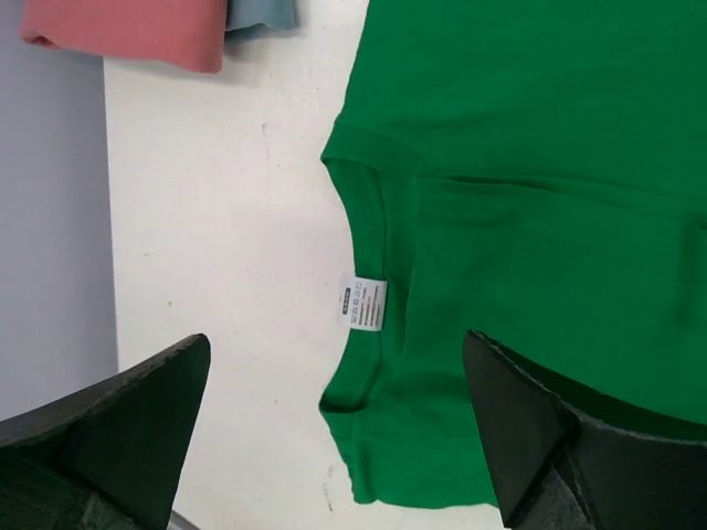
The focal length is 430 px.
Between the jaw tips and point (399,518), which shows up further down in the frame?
Point (399,518)
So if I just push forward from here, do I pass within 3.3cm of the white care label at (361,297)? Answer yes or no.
No
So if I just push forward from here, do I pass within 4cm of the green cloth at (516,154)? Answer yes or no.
No
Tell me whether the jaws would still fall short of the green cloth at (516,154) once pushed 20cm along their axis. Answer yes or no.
No
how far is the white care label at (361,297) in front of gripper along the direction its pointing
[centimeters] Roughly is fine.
8cm
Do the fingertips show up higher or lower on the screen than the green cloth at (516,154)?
Lower
